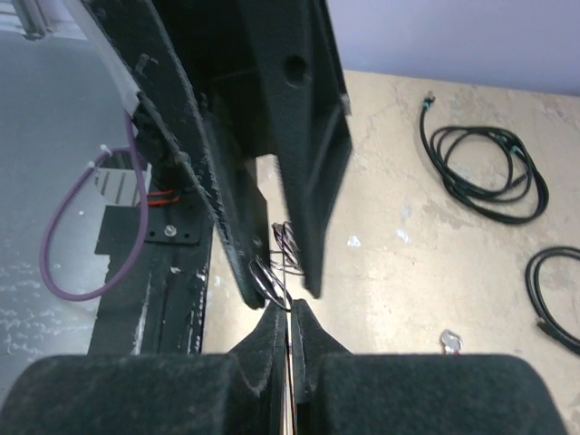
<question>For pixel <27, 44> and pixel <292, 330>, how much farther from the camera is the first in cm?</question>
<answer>approximately 50.0cm</answer>
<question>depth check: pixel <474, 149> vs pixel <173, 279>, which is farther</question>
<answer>pixel <474, 149></answer>
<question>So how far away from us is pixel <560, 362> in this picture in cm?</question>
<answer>approximately 46.1cm</answer>
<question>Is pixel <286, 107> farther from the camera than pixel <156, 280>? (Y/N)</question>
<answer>N</answer>
